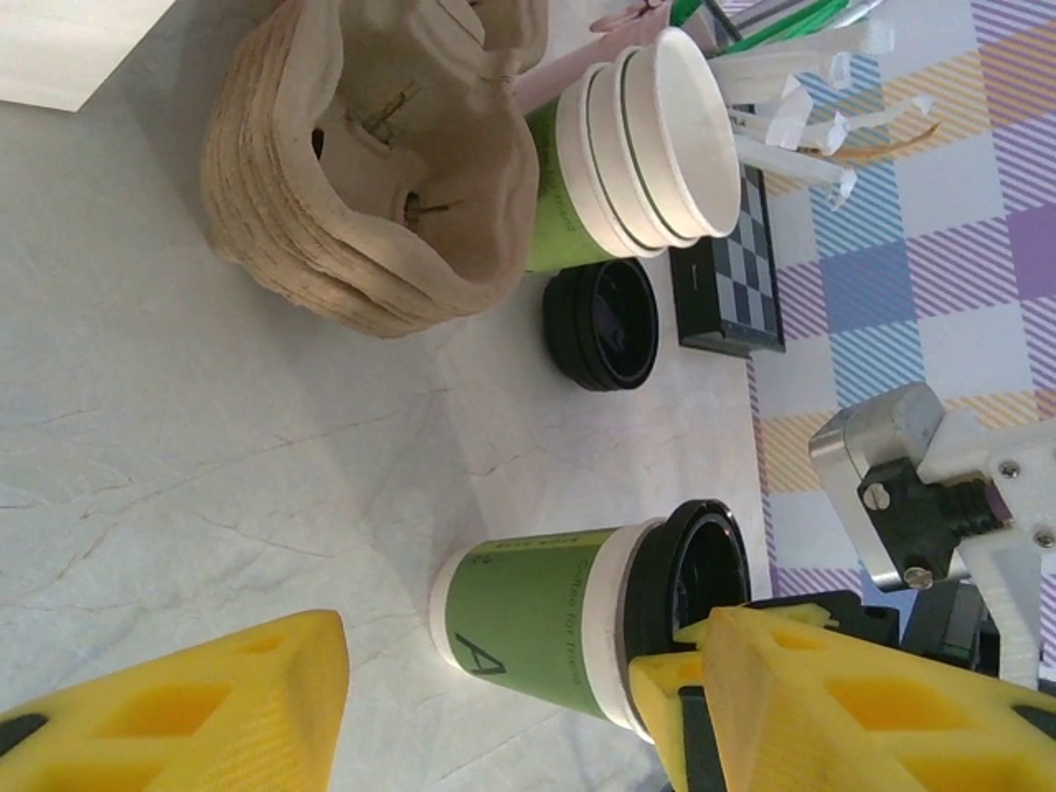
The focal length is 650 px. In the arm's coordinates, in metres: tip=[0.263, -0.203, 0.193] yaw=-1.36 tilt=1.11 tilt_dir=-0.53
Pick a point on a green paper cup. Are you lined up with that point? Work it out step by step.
Green paper cup: pixel (548, 617)
Where the gripper would land if it went straight down: (57, 610)
Offset right in the image: about 0.145 m
Offset up in the image: about -0.007 m
Image right, in the arm's axes = (cos(yaw), sin(yaw)) = (cos(-1.36), sin(-1.36)) = (0.209, -0.978)
Image up, in the arm's axes = (-sin(yaw), cos(yaw)) = (0.978, 0.209)
Move = offset right * image right + offset up * image up = 0.145 * (0.209, -0.978) + (-0.007) * (0.978, 0.209) = (0.023, -0.143) m
Target = tip + move = (0.263, -0.203) + (0.023, -0.143) = (0.286, -0.346) m
Distance to move = sqrt(0.023^2 + (-0.143)^2) = 0.145 m
Lined up (within 0.02 m)? 0.145 >= 0.02, so no
